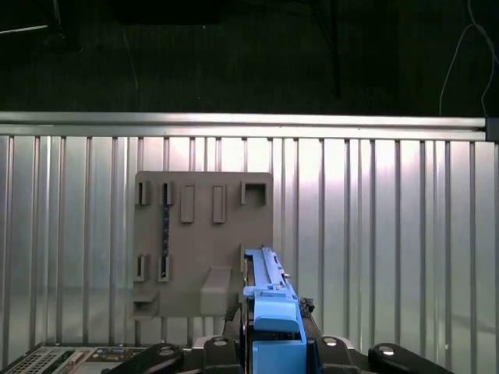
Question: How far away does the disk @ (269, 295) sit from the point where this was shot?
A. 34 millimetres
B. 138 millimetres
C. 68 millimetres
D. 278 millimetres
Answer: B

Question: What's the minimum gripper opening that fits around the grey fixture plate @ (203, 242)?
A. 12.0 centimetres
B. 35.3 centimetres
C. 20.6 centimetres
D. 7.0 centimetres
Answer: C

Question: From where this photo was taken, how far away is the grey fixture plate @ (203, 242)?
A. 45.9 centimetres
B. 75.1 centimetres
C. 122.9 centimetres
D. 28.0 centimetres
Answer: A

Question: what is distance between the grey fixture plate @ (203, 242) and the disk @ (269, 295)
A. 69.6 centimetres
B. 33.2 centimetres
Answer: B

